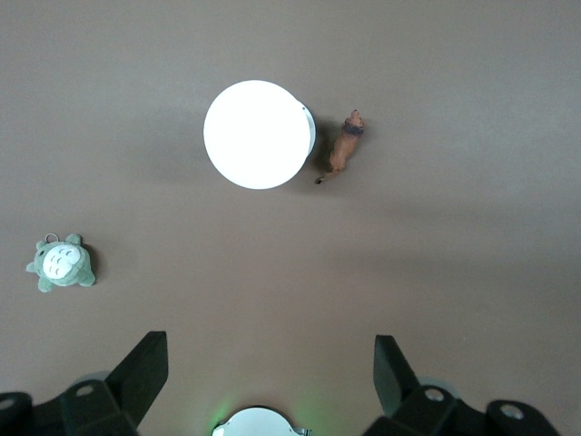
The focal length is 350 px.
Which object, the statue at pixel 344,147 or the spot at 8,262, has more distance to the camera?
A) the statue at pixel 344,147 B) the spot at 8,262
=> B
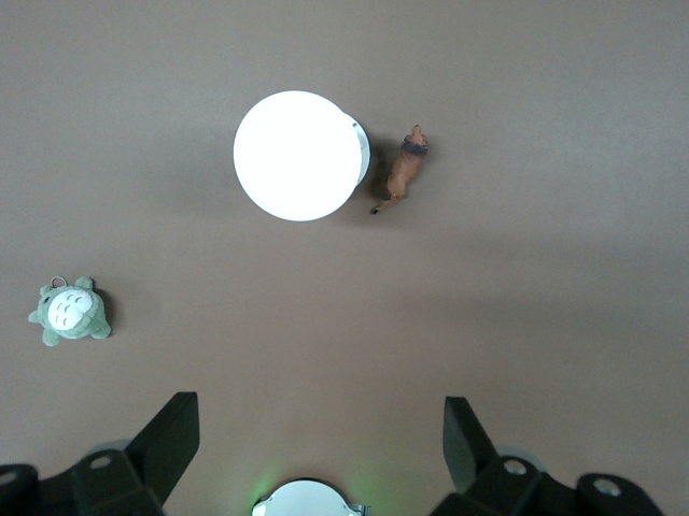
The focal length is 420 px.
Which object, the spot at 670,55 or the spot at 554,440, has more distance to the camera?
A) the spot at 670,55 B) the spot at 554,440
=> B
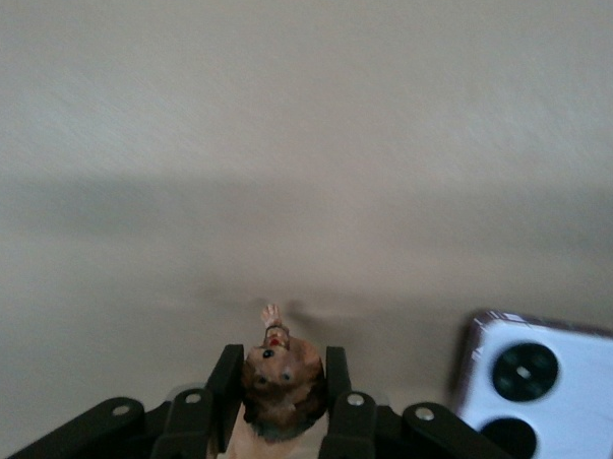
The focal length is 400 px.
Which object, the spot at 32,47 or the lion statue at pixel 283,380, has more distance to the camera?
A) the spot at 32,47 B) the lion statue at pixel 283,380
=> A
